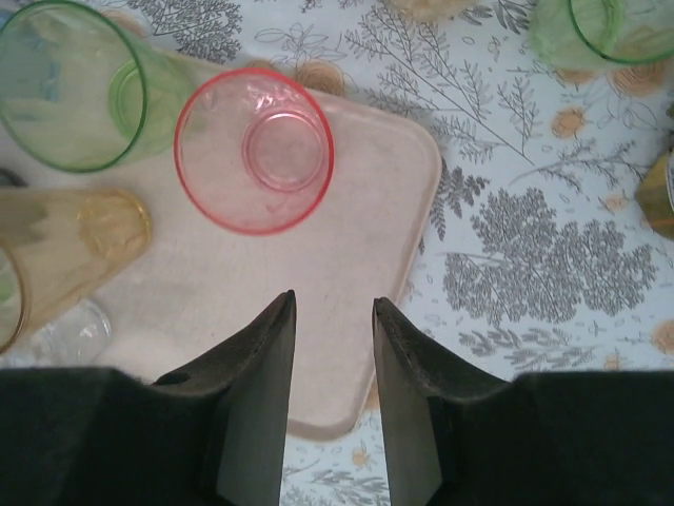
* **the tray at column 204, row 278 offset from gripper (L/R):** left by 0.11 m
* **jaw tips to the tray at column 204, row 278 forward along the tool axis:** 0.11 m
